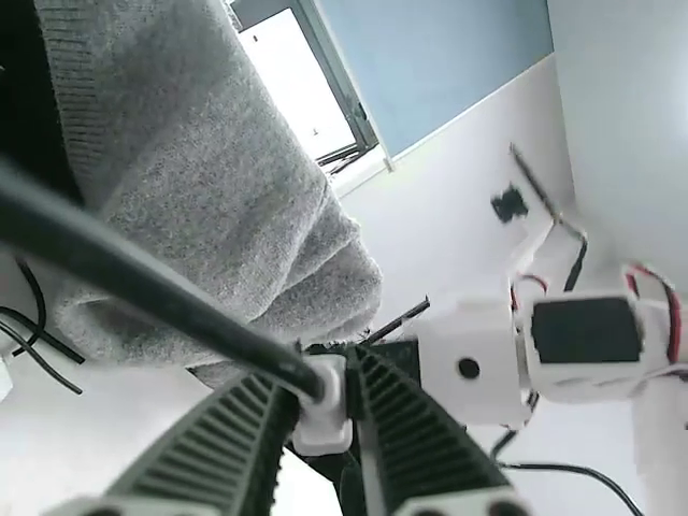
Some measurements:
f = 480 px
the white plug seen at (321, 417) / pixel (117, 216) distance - 0.290 m
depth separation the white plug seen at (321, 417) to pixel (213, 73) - 0.241 m
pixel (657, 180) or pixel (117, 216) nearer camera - pixel (117, 216)
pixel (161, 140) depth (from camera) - 0.354 m
